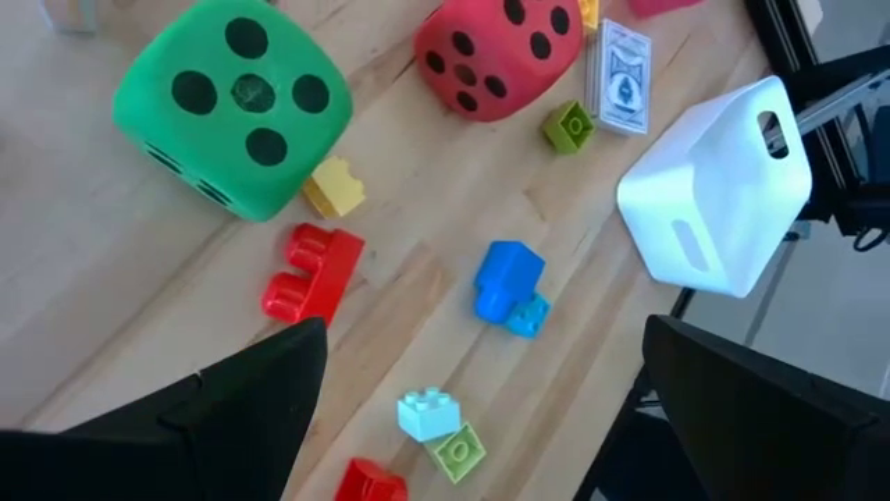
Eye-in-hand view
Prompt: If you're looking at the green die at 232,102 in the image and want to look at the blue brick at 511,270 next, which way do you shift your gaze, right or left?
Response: right

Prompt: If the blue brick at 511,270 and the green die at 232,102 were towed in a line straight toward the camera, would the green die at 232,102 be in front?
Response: yes

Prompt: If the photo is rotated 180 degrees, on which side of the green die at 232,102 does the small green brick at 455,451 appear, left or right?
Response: left

